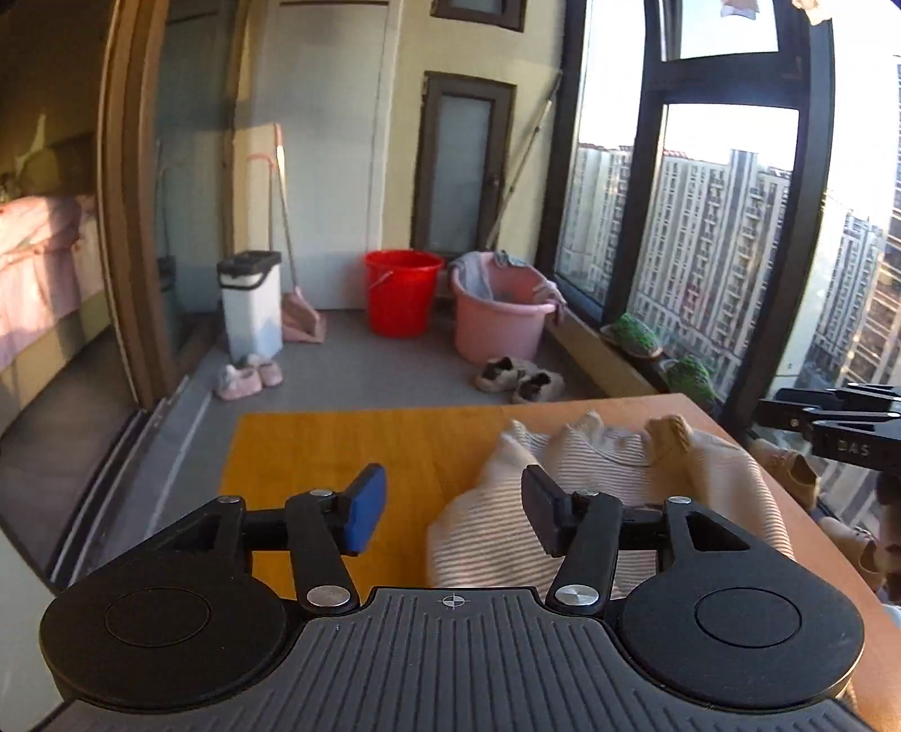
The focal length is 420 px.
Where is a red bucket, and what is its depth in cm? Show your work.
Position in the image: (401, 278)
Edge pixels: (368, 293), (434, 293)
Apparent span = 434 - 368 = 66 px
Real span: about 26.8 cm
Depth = focal length * real span / apparent span = 420 * 26.8 / 66 = 170.5 cm
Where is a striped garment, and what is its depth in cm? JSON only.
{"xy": [483, 542], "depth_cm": 22.8}
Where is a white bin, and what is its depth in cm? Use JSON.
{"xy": [248, 275], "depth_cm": 124.8}
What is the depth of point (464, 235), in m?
1.93
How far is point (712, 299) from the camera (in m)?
1.01
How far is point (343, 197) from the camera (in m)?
1.69
